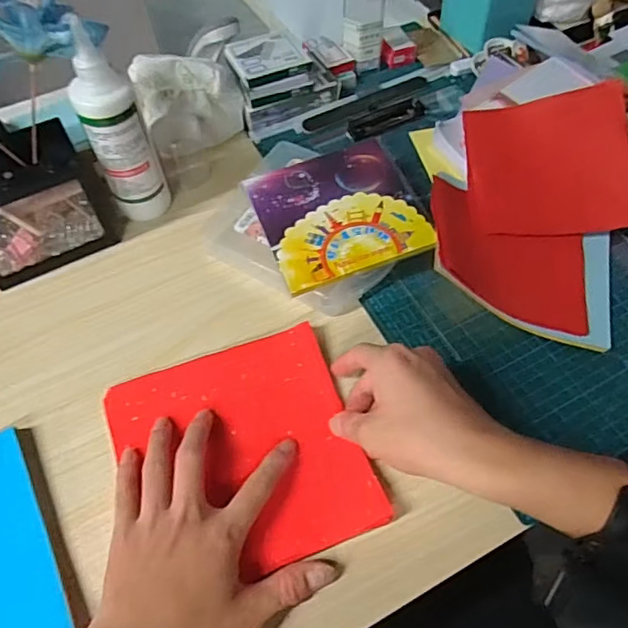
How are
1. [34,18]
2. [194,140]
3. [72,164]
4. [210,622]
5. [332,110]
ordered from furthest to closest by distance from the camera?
[332,110] → [194,140] → [72,164] → [34,18] → [210,622]

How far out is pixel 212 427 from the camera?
42.4cm

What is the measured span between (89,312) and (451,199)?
0.357 m

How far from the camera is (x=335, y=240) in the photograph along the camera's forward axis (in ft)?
1.571

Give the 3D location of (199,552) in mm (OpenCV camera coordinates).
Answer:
(-72, 149, 340)

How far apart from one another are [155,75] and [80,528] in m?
0.441

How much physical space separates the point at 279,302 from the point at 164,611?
0.265 m

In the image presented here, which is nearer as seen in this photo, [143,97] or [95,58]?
[95,58]

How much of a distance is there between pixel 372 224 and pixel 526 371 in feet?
0.597

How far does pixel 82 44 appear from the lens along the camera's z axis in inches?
16.71

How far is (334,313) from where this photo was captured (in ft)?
1.581

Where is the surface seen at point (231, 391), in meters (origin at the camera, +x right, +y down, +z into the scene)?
(-0.068, 0.064, 0.445)

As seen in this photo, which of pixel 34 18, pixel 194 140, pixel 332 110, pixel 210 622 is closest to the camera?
pixel 210 622

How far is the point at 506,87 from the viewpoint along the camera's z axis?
23.75 inches

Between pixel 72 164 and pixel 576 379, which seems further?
pixel 72 164

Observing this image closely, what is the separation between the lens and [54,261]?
0.525 metres

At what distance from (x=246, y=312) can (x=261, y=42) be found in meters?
0.318

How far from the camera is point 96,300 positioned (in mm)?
503

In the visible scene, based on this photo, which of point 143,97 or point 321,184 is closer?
point 321,184

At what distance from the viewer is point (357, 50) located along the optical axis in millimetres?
656

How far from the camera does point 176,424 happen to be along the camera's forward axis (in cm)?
42.9

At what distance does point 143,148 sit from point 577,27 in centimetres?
57.6

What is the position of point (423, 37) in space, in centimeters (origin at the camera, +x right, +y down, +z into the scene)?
(14.6, -36.9, 72.3)
